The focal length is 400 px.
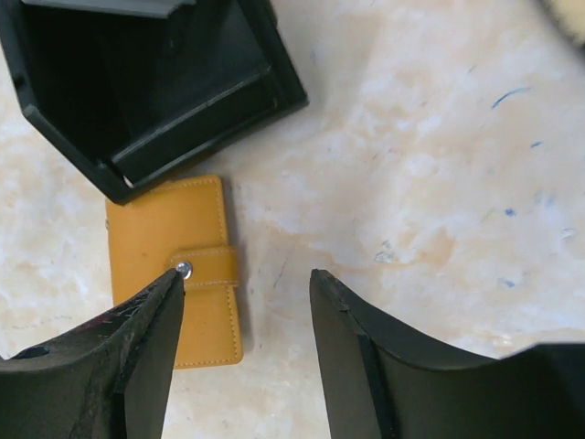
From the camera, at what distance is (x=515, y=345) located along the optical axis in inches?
7.66

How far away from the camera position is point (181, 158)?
204 millimetres

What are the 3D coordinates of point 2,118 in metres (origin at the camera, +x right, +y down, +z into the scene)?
(-0.215, -0.075, 0.273)

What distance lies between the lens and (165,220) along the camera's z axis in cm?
22.0

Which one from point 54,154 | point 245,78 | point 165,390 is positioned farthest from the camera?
point 54,154

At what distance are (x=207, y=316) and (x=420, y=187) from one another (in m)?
0.131

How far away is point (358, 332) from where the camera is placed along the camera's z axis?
0.290 feet

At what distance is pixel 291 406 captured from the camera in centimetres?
21.2

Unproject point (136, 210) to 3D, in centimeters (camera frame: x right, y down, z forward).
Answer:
(-9.1, -0.5, 22.4)

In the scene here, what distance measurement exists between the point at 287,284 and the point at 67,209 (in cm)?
15.8

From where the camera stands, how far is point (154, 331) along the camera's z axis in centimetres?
10.1

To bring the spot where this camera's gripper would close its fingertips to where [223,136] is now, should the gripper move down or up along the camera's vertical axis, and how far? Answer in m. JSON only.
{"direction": "up", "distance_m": 0.064}

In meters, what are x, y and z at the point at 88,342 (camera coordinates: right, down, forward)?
(-0.041, 0.025, 0.076)

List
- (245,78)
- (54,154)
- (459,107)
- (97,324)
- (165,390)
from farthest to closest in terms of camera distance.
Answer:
1. (54,154)
2. (459,107)
3. (245,78)
4. (165,390)
5. (97,324)

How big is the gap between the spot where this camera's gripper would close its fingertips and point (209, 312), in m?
0.074

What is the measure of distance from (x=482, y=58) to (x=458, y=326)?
13.7 centimetres

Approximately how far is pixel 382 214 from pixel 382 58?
0.086 metres

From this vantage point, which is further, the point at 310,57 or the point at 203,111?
the point at 310,57

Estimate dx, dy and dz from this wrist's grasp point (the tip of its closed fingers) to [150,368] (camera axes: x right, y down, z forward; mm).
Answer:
(-20, 17, -50)

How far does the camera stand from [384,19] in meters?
0.223

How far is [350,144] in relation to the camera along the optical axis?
0.721 feet

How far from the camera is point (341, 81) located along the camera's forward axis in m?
0.225

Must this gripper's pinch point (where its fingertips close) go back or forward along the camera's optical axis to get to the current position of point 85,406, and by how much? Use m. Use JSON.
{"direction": "back", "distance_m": 0.088}

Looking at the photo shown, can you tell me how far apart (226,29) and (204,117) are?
3.20 inches

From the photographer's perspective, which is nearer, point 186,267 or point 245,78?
point 245,78

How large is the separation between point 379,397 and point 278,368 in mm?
153

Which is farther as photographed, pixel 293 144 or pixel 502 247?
pixel 293 144
